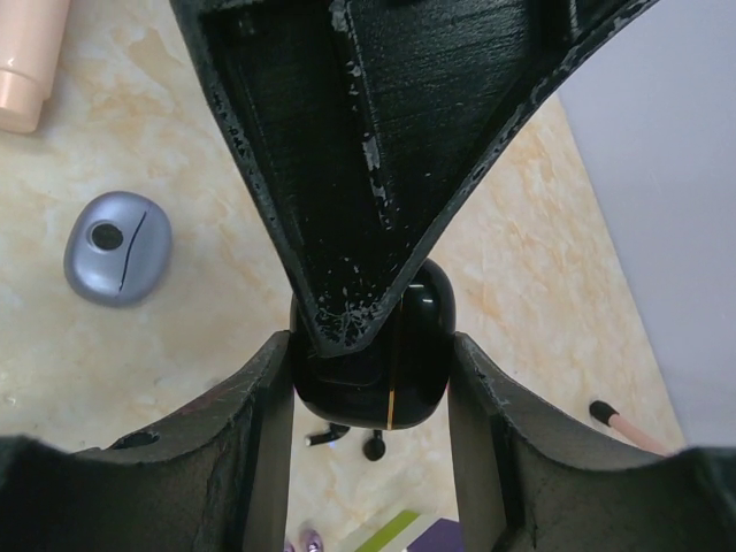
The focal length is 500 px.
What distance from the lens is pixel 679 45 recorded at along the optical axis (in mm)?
488

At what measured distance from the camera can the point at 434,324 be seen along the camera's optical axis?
0.13 meters

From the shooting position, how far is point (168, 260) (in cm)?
28.6

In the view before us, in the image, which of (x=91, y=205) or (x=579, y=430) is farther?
(x=91, y=205)

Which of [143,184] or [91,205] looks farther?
[143,184]

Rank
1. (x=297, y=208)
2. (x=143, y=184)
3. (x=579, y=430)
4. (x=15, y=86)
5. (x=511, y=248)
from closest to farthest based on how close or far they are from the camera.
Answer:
(x=579, y=430) < (x=297, y=208) < (x=15, y=86) < (x=143, y=184) < (x=511, y=248)

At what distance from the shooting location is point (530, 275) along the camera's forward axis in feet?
1.60

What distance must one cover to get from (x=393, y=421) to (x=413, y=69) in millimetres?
89

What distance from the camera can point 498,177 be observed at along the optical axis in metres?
0.49

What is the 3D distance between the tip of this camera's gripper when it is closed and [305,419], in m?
0.20

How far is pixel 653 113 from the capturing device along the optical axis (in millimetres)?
523

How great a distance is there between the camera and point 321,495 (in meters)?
0.32

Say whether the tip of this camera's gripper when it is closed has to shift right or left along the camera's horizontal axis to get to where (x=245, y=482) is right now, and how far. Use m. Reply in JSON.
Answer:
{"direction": "left", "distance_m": 0.023}

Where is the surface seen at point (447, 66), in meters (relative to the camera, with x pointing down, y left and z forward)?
(-0.038, -0.015, 0.090)

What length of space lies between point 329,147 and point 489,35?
0.04 meters

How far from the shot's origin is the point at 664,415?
574 mm

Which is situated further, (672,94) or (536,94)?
(672,94)

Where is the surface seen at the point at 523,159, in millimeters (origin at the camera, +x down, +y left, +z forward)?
(-125, -167, 525)

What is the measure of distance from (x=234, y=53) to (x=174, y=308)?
0.24 meters

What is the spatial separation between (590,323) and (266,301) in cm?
36.8

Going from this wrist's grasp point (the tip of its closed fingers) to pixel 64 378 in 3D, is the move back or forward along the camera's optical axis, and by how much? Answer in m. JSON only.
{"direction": "forward", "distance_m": 0.112}

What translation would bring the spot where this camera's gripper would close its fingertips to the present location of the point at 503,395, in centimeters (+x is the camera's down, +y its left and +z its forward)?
(0.2, -2.4, -5.2)

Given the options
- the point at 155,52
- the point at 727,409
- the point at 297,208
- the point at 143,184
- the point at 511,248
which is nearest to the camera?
the point at 297,208

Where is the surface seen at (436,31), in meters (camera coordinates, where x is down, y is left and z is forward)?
(-0.043, -0.012, 0.087)

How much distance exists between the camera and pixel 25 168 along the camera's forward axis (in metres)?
0.27

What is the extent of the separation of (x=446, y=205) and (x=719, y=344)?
581 mm

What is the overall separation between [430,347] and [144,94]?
27.7 cm
